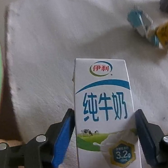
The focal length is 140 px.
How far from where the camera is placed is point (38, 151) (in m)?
0.07

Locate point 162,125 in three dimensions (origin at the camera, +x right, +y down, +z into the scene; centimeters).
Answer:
(11.0, 6.1, 17.0)

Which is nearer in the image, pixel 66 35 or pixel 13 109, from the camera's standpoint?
pixel 13 109

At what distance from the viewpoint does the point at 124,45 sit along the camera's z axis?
0.726 feet

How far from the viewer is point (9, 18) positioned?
0.743 ft

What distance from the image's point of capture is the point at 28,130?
0.15 meters

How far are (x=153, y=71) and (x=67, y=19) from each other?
178 millimetres

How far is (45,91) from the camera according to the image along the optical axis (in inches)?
6.96

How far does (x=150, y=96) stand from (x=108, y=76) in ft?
0.34

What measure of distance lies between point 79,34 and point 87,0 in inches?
4.24

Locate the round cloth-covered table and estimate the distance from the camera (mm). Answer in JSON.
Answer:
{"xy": [60, 35], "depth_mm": 218}

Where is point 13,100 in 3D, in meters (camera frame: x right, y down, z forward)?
(-0.094, 0.022, 0.165)

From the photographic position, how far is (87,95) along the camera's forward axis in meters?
0.12

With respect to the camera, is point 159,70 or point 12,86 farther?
point 159,70

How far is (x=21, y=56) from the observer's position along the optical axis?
194 millimetres

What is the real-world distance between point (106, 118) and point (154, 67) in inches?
6.08

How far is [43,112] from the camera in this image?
166 mm

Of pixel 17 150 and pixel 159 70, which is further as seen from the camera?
pixel 159 70
